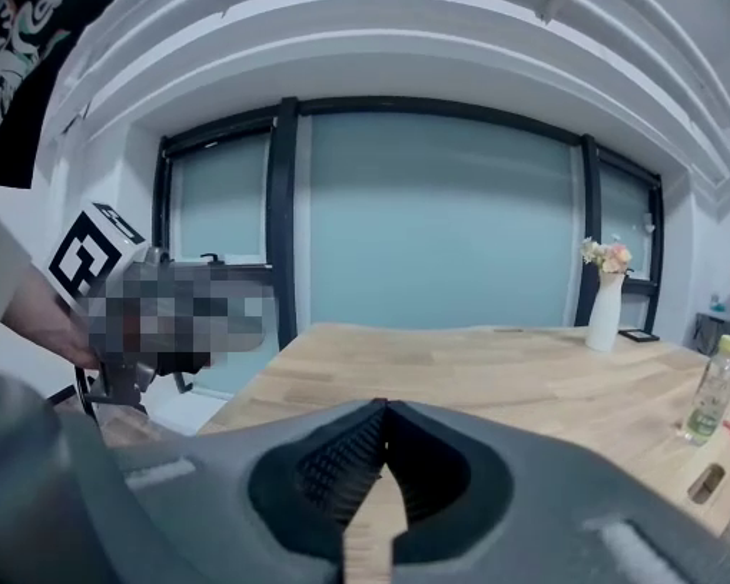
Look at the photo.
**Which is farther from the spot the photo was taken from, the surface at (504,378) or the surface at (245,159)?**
The surface at (245,159).

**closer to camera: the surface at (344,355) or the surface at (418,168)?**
The surface at (344,355).

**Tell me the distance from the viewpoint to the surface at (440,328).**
105.4 cm.

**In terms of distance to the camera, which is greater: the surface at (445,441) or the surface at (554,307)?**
The surface at (554,307).

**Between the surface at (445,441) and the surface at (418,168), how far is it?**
110.9 cm.

